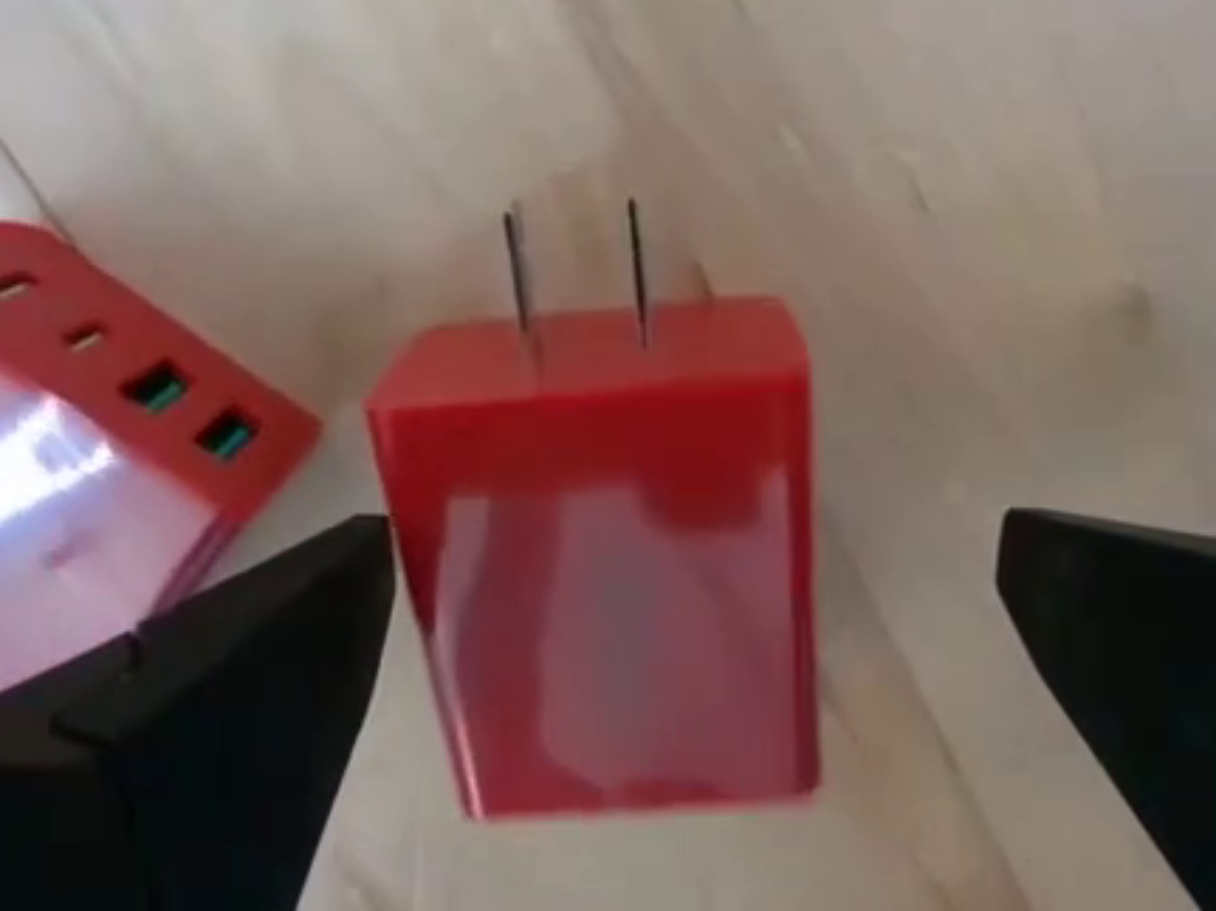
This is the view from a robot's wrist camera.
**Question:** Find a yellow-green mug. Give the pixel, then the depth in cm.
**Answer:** Not in frame

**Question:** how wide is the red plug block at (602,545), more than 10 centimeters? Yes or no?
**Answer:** No

